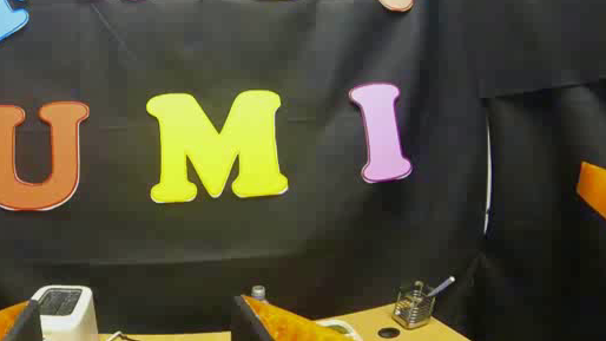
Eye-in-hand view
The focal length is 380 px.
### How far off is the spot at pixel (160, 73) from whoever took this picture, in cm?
The depth is 84.3 cm.

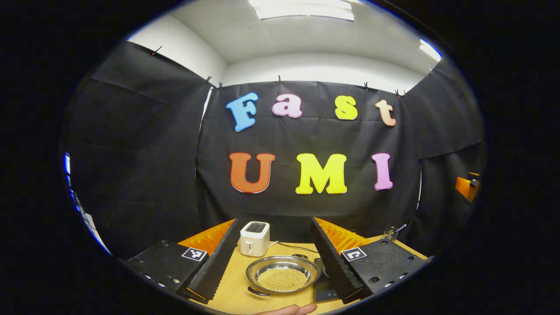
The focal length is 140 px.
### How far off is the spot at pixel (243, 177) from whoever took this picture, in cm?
The depth is 89.4 cm.

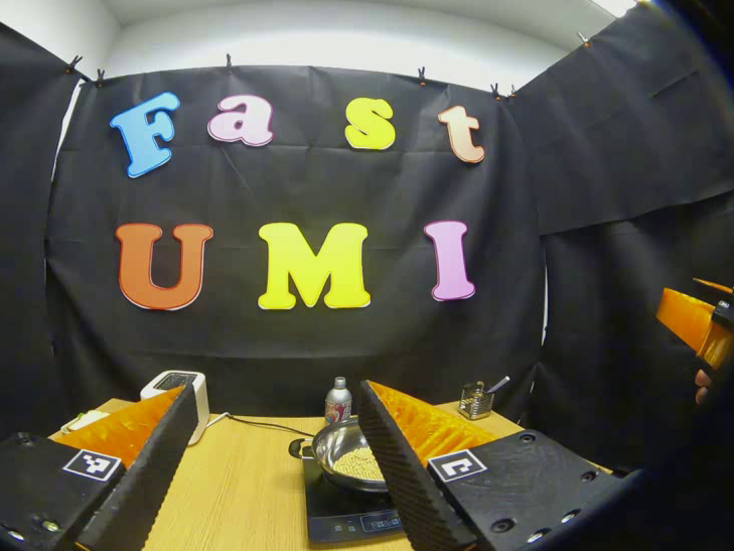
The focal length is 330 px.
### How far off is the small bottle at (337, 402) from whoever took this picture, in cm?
The depth is 67.4 cm.

